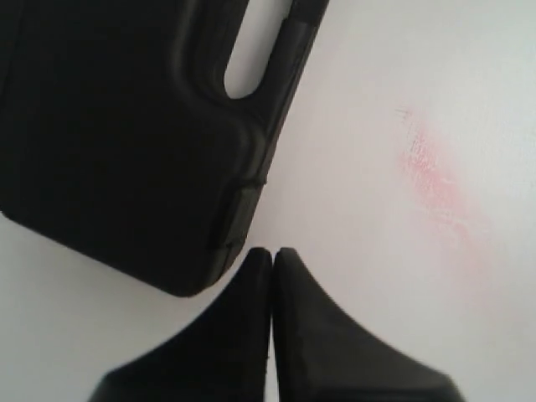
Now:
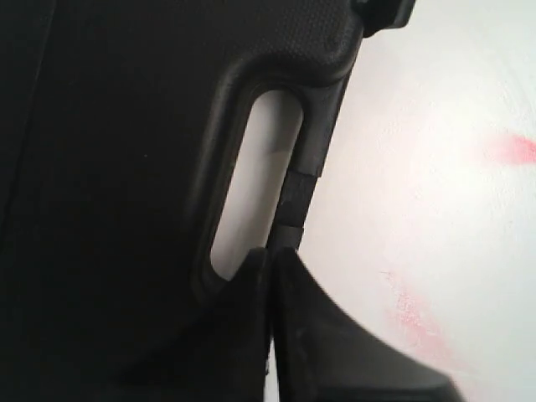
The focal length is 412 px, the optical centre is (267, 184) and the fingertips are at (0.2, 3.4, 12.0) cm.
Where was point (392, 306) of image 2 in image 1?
[405, 148]
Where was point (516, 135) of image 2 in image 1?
out of view
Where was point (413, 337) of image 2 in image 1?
[424, 183]
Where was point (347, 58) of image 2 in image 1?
out of view
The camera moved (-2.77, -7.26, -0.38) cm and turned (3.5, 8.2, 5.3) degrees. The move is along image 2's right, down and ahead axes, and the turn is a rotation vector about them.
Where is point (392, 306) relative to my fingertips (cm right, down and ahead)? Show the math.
Same point in image 1: (405, 148)
Lens distortion: small
Without the rotation = (405, 148) rotated by (-3.5, -8.2, -5.3) degrees = (339, 165)
Disparity in y = 165 - 306 = -141 px
Pixels from centre = 165 - 184 = -19 px
Depth = (focal length * move down - pixels from centre * move ahead) / disparity = (412 * (-7.26) - (-19) * (-0.38)) / (-141) = (-2991.12 - 7.22) / (-141) = -2998.34 / (-141) = 21.3 cm
Right of the camera = (x - centre x) * depth / focal length = (392 - 267) * 21.3 / 412 = 6.5 cm
Down from the camera = (y - centre y) * depth / focal length = (306 - 184) * 21.3 / 412 = 6.3 cm
Offset = (right, down, depth) - fingertips = (6.5, 6.3, 21.3) - (0.2, 3.4, 12.0) = (6.3, 2.9, 9.3) cm
Is that point where the fingertips would close? no
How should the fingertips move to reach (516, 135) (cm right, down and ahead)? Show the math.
Same point in image 1: out of view, so can't triangulate
Depth ~ 20.6 cm
Right of the camera ~ 12.3 cm
Down from the camera ~ -2.4 cm
Offset = (right, down, depth) - fingertips = (12.3, -2.4, 20.6) - (0.2, 3.4, 12.0) = (12.1, -5.8, 8.6) cm
Is that point where the fingertips would close? no
